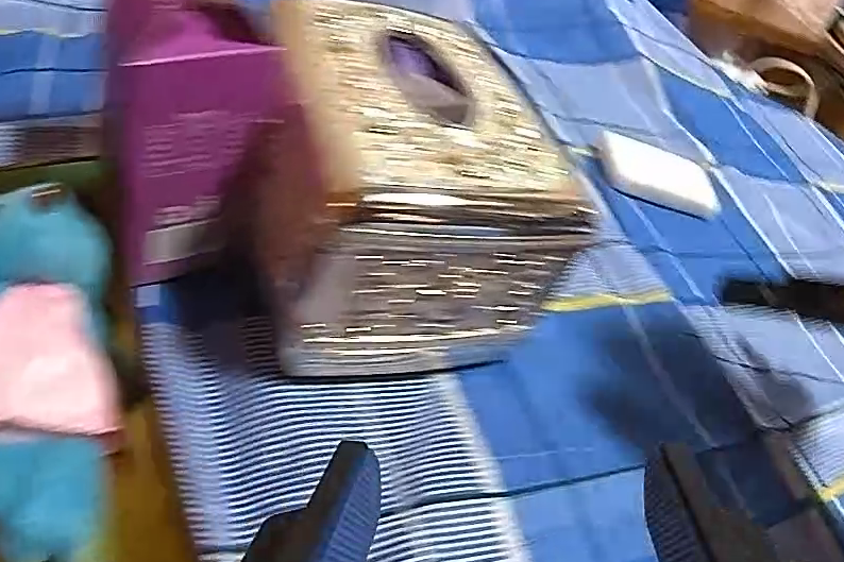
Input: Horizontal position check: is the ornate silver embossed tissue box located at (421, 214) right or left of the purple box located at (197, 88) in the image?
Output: Right
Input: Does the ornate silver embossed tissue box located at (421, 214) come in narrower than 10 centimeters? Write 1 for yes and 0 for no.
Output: 0
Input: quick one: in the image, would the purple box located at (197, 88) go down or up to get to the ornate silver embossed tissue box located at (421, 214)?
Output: Down
